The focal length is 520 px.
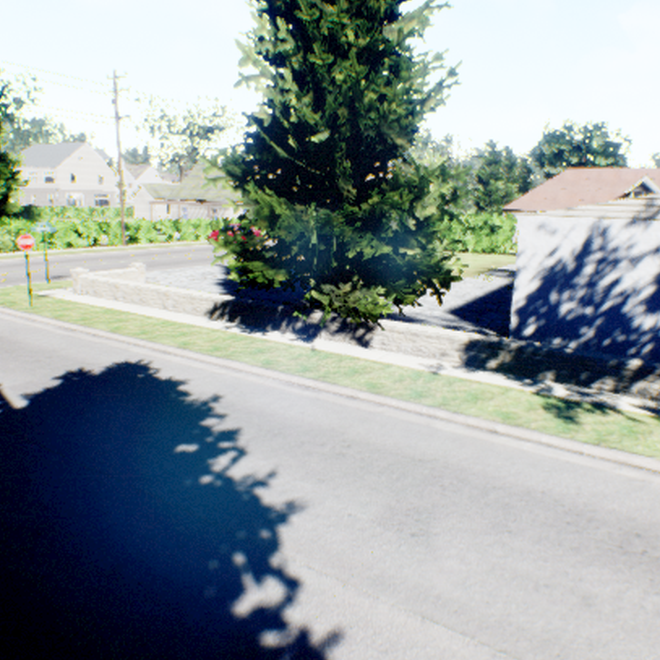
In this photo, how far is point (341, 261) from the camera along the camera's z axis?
13874 mm

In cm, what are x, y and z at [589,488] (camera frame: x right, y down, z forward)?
(355, 216, 701)

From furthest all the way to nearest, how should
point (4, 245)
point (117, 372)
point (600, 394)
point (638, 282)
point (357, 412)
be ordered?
point (4, 245)
point (638, 282)
point (117, 372)
point (600, 394)
point (357, 412)

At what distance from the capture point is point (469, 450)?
26.5 feet

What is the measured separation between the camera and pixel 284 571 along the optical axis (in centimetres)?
544

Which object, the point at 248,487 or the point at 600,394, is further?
the point at 600,394

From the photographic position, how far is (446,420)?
915 cm

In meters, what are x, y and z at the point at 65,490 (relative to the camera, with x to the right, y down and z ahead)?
(-3.35, 2.04, 6.90)

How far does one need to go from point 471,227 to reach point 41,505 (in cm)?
3836

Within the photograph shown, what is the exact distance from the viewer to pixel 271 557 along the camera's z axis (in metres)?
5.65

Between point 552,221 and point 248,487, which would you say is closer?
point 248,487

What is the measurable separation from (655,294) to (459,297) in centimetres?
903

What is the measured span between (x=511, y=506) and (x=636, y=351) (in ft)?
28.5

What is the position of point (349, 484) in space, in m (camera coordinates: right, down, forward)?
(0.28, 2.06, 7.09)

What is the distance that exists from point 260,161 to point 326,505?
10545mm

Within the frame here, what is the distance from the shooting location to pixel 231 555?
568 centimetres

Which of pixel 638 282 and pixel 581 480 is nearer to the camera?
pixel 581 480

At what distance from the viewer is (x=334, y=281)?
561 inches

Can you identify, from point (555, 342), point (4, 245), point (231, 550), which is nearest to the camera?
point (231, 550)

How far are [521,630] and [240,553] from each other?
286 centimetres

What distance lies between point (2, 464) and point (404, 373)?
7274 mm

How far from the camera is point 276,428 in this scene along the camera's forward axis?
875cm

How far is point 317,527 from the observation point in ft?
20.2
